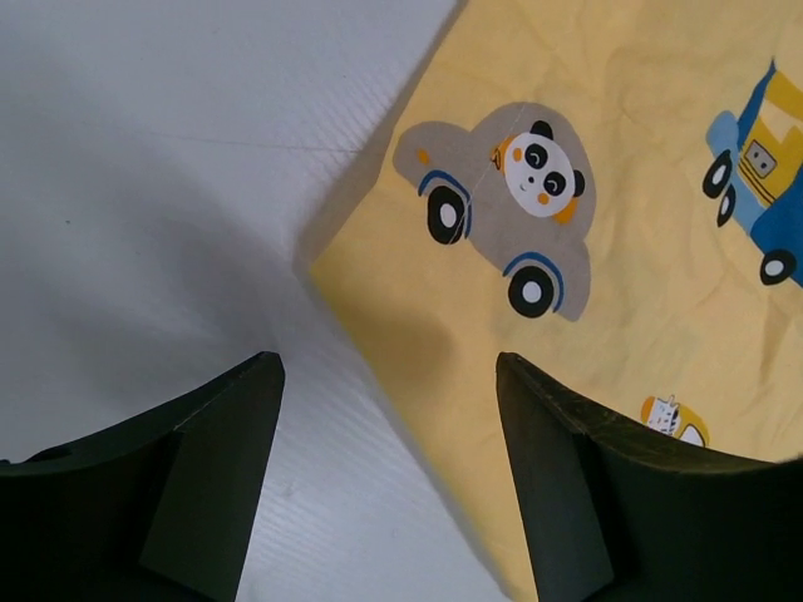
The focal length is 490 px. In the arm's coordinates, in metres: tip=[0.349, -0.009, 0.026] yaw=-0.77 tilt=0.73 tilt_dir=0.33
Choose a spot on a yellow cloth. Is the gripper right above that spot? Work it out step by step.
Yellow cloth: at (681, 320)
Going straight down, the gripper lands at: (372, 348)
Gap right in the image ≈ 0.145 m
Gap up in the image ≈ -0.007 m, after correcting for the viewing angle (in raw pixels, the point is above the landing spot)
Image right, in the arm's axes = (cos(yaw), sin(yaw)) = (cos(-0.77), sin(-0.77)) = (0.718, -0.696)
Image up, in the arm's axes = (-sin(yaw), cos(yaw)) = (0.696, 0.718)
Move = gap right * image right + gap up * image up = 0.145 * (0.718, -0.696) + (-0.007) * (0.696, 0.718) = (0.099, -0.106) m
Target = tip + move = (0.349, -0.009) + (0.099, -0.106) = (0.448, -0.115) m
Distance to move = sqrt(0.099^2 + (-0.106)^2) = 0.145 m
Lined up (within 0.02 m)? 0.145 >= 0.02, so no
